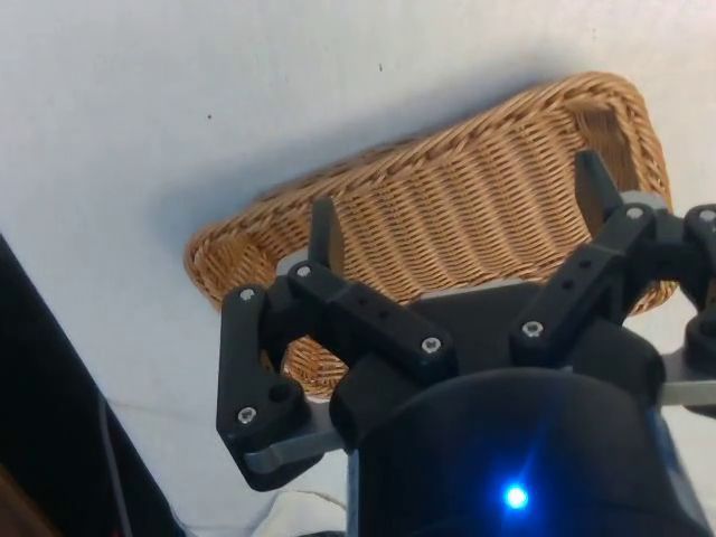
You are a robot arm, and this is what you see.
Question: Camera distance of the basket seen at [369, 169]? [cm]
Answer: Maybe 39.6cm.

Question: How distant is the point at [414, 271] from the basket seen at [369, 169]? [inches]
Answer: Close to 5.5in.

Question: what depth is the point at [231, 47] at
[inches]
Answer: It's 16.0in away.

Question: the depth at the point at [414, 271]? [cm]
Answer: Looks like 51.8cm.

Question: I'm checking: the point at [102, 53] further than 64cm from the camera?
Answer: No.

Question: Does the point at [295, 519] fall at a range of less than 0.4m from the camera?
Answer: No.

